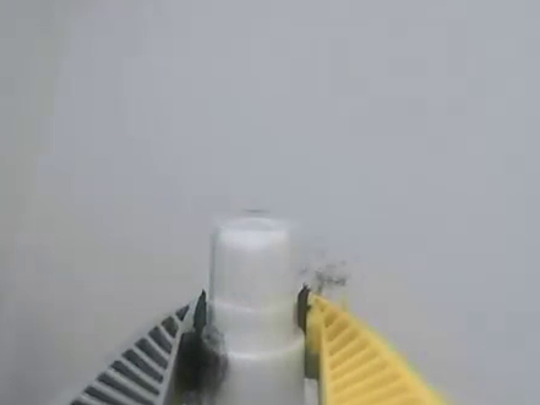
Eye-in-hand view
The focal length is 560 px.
Is the camera closer to the surface at 468,197 than to the surface at 174,27? Answer: yes
Camera distance of the surface at 485,162? Answer: 0.503 meters
Range to the surface at 147,209? Answer: 0.672 meters
i need the depth for the surface at 14,25 Answer: 0.753 meters
Tell me how far into the scene the surface at 263,83 sits, measured from the camera. Answer: 0.597 meters
How far back from the lens is the surface at 492,365? Answer: 0.510 meters
how far is the surface at 174,27 from the surface at 147,209 in real life Answer: 0.216 meters
